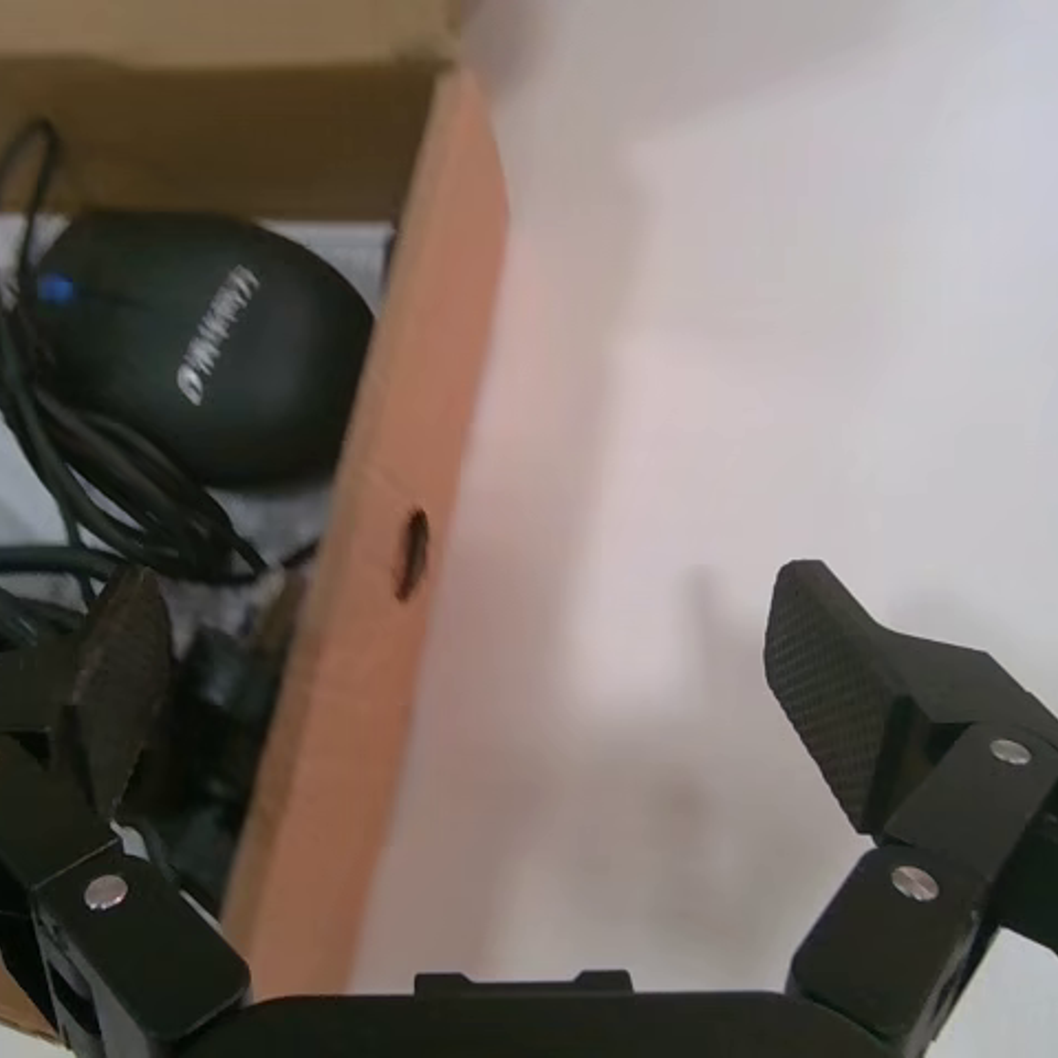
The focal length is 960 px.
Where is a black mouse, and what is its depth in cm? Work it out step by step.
Pixel: (203, 325)
Opposite edges: (161, 446), (227, 218)
Size in the image = sqrt((227 - 161)**2 + (446 - 218)**2) = 237 px
Actual size ~ 5.4 cm
Depth = focal length * actual size / size in the image = 960 * 5.4 / 237 = 21.9 cm
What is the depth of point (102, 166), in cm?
24.3
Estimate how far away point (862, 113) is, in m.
0.210
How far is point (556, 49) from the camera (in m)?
0.233
